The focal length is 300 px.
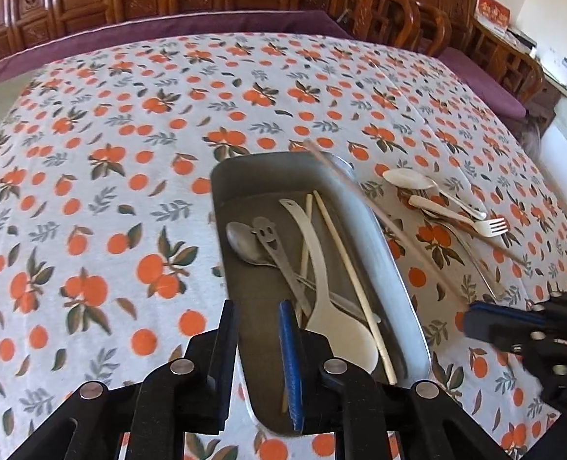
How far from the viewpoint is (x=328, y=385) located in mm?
76

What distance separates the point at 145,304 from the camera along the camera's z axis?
0.215 m

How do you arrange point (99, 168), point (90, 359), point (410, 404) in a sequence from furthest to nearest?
1. point (99, 168)
2. point (90, 359)
3. point (410, 404)

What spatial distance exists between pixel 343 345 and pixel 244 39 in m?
0.570

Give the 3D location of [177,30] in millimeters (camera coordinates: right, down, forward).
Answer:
(-329, -651, 773)

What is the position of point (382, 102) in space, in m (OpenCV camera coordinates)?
(0.164, -0.207, 0.439)

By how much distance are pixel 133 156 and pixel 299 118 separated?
0.211m

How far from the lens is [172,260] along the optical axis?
240 mm

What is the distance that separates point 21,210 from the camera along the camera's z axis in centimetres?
23.6

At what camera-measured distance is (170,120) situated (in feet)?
1.111

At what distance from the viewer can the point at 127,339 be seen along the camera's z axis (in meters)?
0.197

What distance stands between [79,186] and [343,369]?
0.312 meters

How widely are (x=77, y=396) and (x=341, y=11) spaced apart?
1.341 m

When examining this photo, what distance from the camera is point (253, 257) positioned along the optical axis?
0.795 ft

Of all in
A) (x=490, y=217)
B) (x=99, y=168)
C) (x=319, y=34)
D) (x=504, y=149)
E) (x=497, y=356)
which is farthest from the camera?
(x=319, y=34)

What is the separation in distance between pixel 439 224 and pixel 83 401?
34.8 cm

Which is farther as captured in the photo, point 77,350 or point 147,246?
point 147,246

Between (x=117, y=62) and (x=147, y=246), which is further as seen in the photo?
(x=117, y=62)

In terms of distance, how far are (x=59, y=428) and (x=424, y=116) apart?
55.1cm

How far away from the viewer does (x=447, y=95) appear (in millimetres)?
525

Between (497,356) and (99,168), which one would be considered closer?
(497,356)

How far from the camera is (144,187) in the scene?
0.277 m

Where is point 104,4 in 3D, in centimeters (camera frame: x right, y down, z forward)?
(-67.6, -90.0, 76.5)
